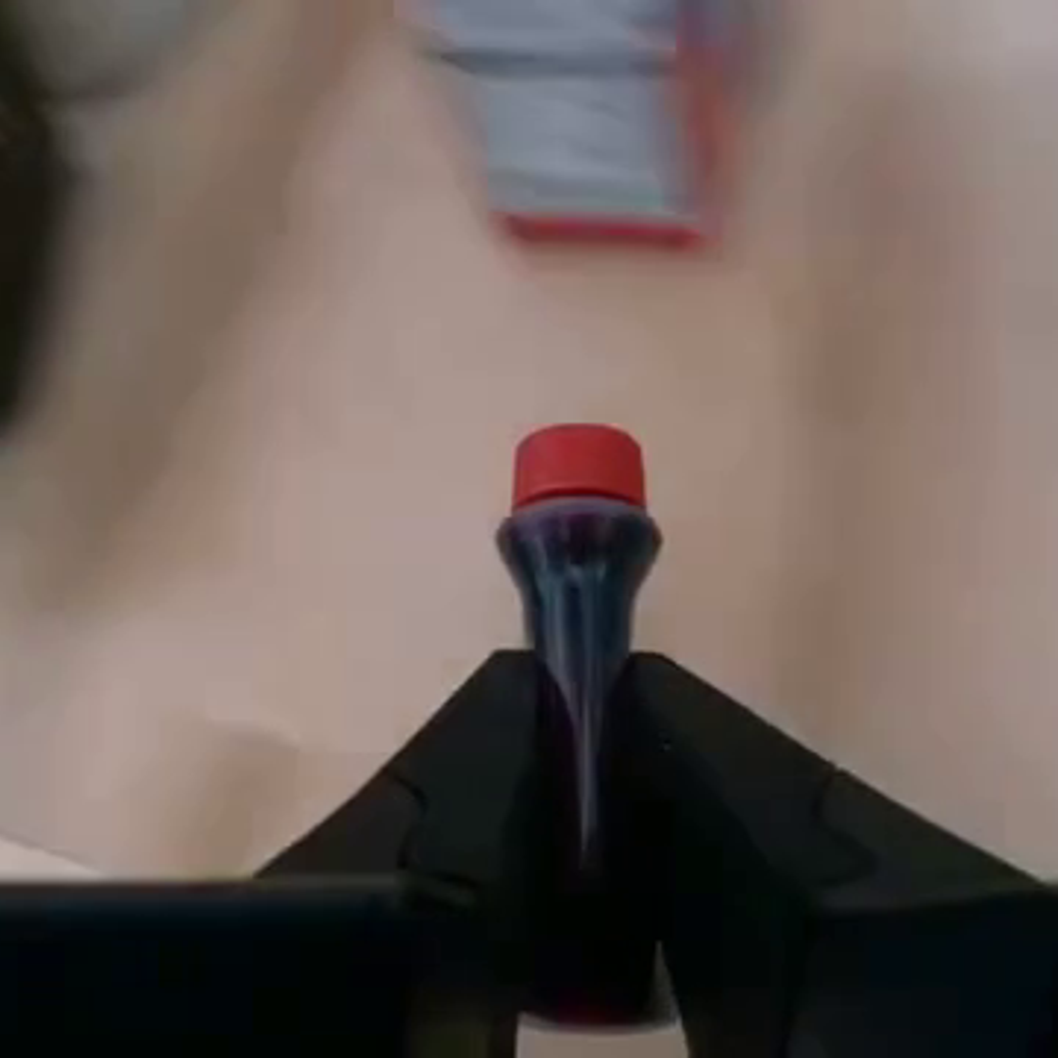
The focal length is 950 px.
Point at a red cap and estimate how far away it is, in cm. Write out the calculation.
Position in the image: (574, 468)
Edges: (516, 469), (643, 463)
Size in pixels = √((643 - 516)² + (469 - 463)²) = 127 px
Actual size ≈ 1.5 cm
Distance = focal length × actual size / size in pixels = 950 × 1.5 / 127 = 11.2 cm
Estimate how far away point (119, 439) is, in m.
0.19
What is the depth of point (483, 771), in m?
0.07
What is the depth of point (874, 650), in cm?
13.2
